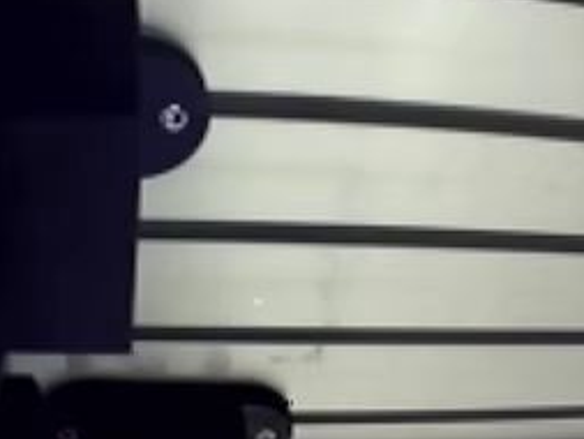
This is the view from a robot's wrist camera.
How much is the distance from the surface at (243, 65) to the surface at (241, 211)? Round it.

6 cm or so.

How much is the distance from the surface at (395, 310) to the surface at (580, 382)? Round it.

11 cm or so.

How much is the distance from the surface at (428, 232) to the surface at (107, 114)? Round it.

16 cm or so.

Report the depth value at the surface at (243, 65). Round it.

Roughly 26 cm.

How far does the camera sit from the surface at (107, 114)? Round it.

It's about 19 cm away.

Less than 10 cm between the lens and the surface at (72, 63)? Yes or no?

No

